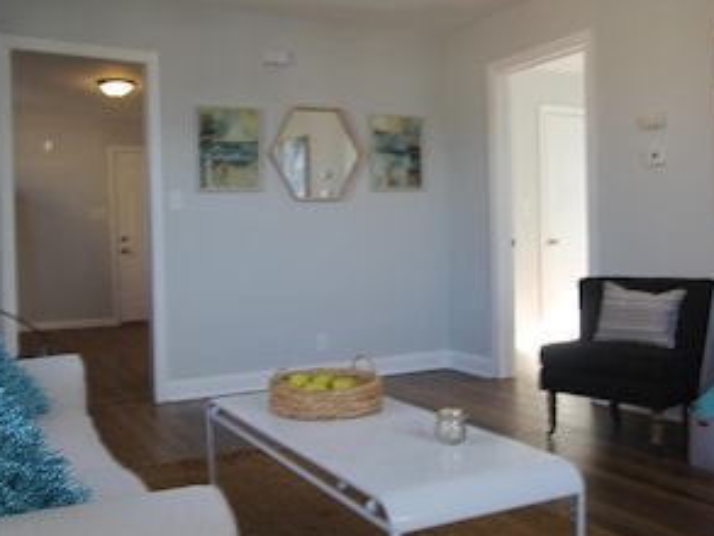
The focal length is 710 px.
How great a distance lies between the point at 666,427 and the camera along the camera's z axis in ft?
11.7

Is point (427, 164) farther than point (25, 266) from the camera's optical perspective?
No

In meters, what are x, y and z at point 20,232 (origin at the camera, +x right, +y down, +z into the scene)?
(-3.74, -0.40, 7.63)

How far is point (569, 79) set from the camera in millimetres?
5813

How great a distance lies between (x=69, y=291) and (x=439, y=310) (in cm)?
474

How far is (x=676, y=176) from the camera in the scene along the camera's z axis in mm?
3689

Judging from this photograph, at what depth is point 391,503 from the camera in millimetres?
1457

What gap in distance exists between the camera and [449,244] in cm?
528

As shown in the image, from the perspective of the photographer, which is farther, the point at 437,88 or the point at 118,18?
the point at 437,88

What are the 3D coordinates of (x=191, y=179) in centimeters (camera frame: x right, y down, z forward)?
(-104, -56, 436)

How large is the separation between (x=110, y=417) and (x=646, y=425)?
284 centimetres

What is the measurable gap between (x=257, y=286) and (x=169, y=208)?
2.50 feet

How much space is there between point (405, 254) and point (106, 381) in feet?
7.57

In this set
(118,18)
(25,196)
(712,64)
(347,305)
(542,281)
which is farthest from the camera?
(25,196)

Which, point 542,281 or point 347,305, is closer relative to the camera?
point 347,305

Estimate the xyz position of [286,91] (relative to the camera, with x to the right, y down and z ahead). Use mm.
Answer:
(-480, -1176, 4664)

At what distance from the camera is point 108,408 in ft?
13.5

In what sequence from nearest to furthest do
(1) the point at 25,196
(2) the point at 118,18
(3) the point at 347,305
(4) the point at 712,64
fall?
(4) the point at 712,64 → (2) the point at 118,18 → (3) the point at 347,305 → (1) the point at 25,196

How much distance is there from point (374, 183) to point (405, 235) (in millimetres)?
442

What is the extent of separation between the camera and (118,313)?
815 cm

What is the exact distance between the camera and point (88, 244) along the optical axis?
8015 mm

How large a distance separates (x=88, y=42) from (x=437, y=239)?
271 cm

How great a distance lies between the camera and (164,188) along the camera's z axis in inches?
168
